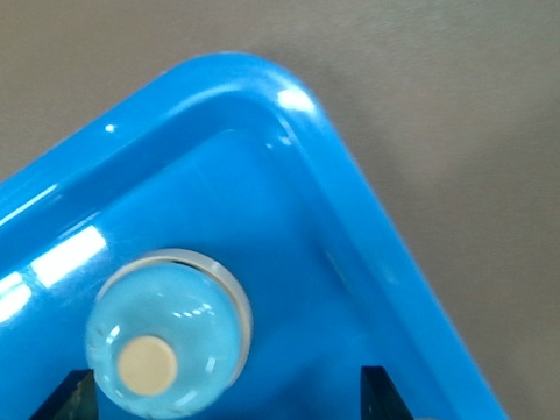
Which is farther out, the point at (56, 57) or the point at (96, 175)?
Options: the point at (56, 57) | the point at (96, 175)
the point at (56, 57)
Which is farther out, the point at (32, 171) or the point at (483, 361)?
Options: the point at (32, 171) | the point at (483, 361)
the point at (483, 361)
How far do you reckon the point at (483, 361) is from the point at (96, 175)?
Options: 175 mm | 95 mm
175 mm
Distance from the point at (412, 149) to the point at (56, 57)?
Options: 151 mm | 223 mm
151 mm
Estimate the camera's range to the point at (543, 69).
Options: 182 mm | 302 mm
182 mm
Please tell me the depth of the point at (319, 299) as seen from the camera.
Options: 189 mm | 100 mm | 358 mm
189 mm
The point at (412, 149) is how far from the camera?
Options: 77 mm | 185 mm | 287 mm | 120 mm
185 mm
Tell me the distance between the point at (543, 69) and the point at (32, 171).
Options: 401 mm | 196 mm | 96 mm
196 mm
